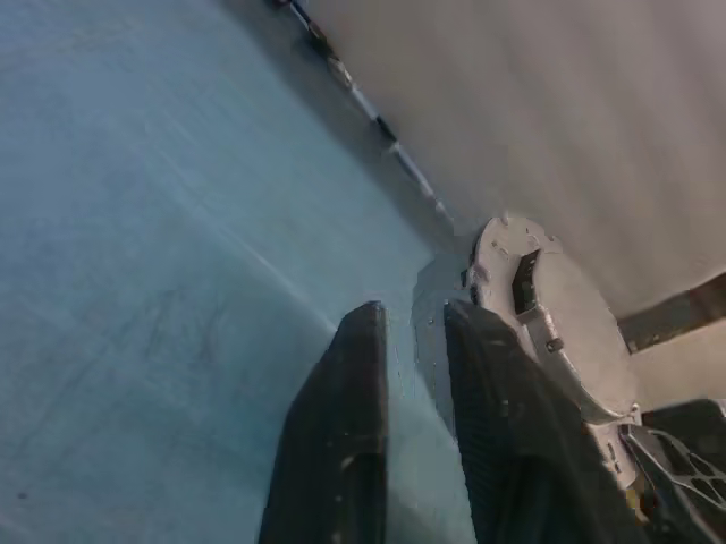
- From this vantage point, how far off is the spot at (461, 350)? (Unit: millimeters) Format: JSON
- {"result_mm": 82}
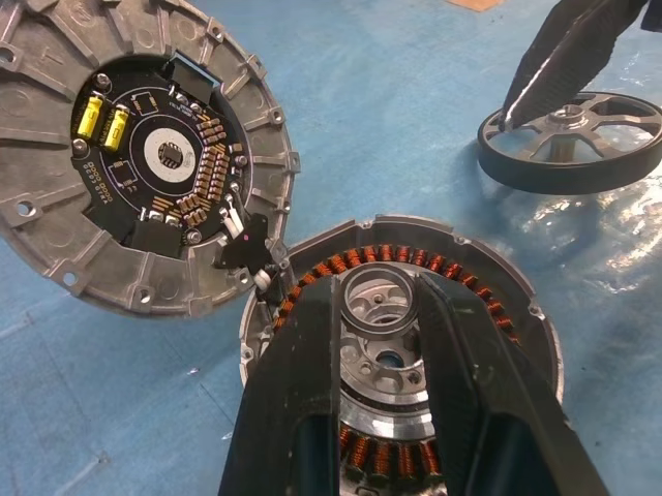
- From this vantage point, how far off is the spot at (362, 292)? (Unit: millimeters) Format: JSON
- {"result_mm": 135}
